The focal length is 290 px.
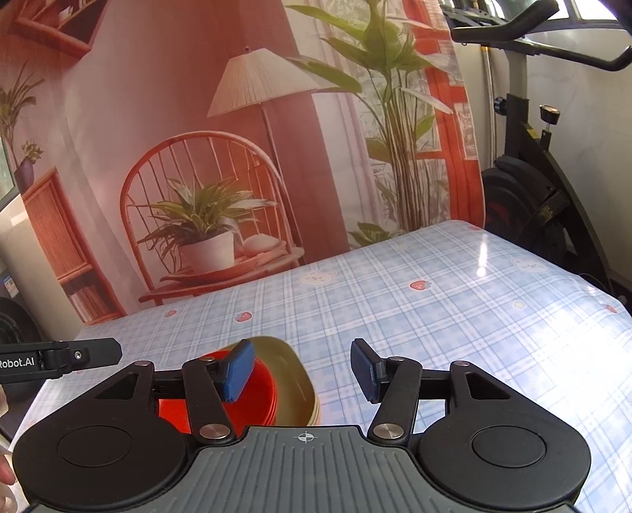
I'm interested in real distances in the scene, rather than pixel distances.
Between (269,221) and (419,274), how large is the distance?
0.380 meters

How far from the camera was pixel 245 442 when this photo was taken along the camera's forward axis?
0.174 feet

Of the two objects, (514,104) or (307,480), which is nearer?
(307,480)

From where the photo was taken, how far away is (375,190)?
0.663 m

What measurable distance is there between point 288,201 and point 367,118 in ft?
0.871

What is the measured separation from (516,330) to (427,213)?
0.484m

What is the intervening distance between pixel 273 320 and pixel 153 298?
48.4 cm

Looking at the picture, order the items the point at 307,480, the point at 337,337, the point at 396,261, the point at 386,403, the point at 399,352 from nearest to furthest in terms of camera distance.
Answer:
the point at 307,480
the point at 386,403
the point at 399,352
the point at 337,337
the point at 396,261

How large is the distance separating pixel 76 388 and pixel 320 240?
628 mm

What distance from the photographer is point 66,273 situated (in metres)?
0.664

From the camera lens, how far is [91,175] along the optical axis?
0.560 metres

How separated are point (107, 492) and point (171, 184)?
2.212ft

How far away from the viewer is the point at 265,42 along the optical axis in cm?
47.5

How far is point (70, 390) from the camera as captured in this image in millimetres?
381

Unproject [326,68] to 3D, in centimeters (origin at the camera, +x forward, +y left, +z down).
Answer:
(51.7, -5.3, -44.4)

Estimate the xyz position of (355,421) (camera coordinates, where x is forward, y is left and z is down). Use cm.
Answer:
(25.0, -5.0, 13.7)

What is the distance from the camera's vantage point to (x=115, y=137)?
1.741 feet

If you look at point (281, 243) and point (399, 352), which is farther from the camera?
point (281, 243)

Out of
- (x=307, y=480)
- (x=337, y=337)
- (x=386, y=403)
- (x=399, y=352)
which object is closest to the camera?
(x=307, y=480)

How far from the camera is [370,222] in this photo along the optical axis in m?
0.703

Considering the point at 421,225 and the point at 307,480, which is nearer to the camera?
the point at 307,480

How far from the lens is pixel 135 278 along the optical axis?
709 mm

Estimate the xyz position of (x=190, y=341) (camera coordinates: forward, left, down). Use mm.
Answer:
(439, 177, 104)
